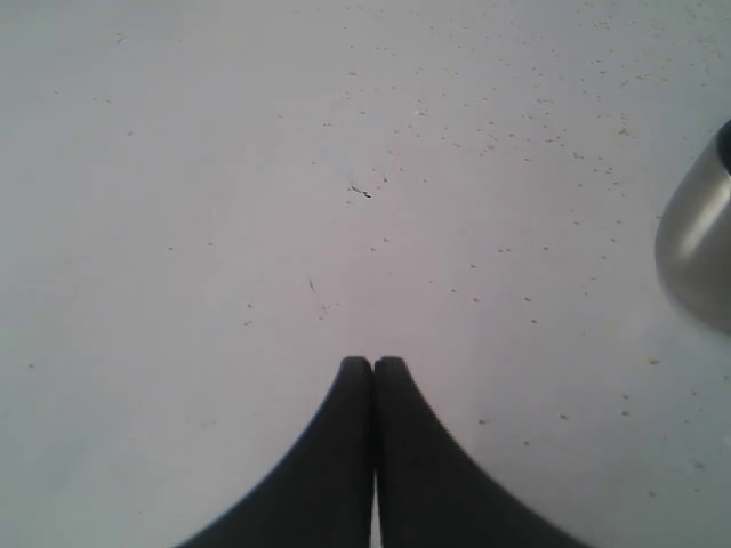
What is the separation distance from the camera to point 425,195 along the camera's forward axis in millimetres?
314

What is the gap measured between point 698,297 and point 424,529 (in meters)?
0.22

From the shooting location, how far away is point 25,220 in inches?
12.24

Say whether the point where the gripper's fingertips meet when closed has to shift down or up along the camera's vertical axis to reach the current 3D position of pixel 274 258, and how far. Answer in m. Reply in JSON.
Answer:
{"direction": "up", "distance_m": 0.027}

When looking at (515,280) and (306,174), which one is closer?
(515,280)

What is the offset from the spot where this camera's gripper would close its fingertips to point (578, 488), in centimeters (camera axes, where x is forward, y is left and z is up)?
(9.1, -7.8, -5.7)

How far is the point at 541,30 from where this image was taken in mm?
426

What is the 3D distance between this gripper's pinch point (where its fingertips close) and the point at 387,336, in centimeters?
13.6

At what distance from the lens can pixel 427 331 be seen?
256 millimetres

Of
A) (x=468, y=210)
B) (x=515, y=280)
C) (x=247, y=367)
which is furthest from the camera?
(x=468, y=210)

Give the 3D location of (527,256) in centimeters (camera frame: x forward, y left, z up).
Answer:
(28.4, -8.2, -0.4)

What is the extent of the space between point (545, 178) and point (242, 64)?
0.757 ft

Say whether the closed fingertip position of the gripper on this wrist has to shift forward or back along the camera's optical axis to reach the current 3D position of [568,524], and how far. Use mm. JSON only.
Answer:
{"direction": "forward", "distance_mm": 83}

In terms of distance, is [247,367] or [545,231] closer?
[247,367]

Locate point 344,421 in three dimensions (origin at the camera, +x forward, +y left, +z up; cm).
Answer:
(8.8, 0.3, -2.7)

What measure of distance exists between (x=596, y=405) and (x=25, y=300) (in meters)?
0.27

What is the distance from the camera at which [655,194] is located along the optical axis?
0.31m

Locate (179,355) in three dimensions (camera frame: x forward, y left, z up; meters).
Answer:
(0.252, 0.082, -0.048)

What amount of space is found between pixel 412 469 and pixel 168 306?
0.22m

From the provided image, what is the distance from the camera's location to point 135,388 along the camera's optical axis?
0.24 meters

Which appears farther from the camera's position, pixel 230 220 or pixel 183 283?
pixel 230 220

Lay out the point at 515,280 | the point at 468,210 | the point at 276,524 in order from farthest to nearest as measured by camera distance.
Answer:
the point at 468,210 → the point at 515,280 → the point at 276,524

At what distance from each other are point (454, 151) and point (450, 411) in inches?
6.56

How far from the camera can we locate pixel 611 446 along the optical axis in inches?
8.66

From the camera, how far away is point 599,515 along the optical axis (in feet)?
0.67

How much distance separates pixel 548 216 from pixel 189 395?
20.0 cm

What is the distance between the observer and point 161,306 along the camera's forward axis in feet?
0.89
